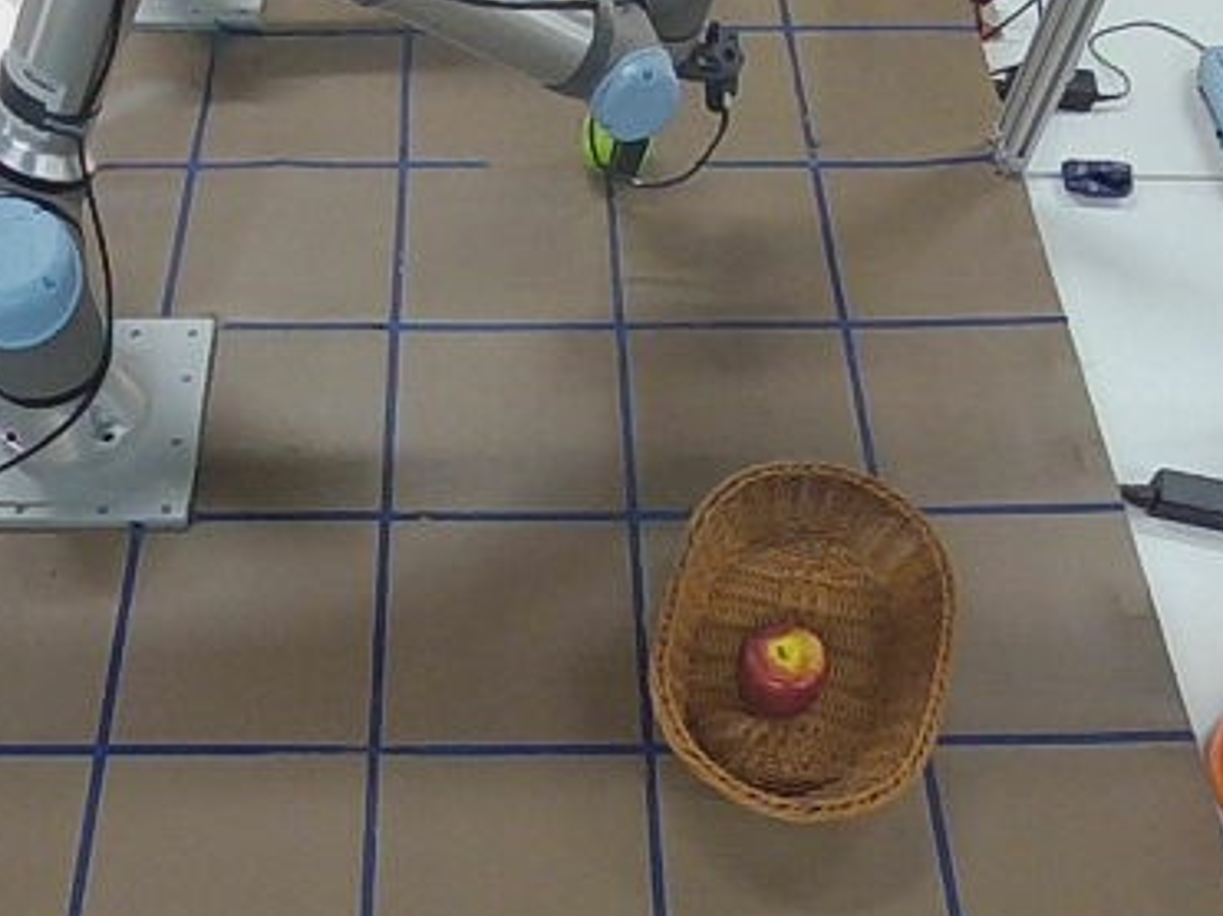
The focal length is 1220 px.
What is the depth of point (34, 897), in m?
1.001
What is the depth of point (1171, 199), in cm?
150.1
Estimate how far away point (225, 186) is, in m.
1.404
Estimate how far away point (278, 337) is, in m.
1.294
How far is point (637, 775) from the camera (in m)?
1.052
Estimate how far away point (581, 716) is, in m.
1.080
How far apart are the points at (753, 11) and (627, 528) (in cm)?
80.5
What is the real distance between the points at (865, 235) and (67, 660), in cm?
95.8
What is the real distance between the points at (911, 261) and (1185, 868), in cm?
69.0
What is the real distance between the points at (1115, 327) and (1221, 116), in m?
0.380
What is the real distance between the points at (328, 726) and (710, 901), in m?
0.360
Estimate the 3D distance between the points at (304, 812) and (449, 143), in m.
0.832
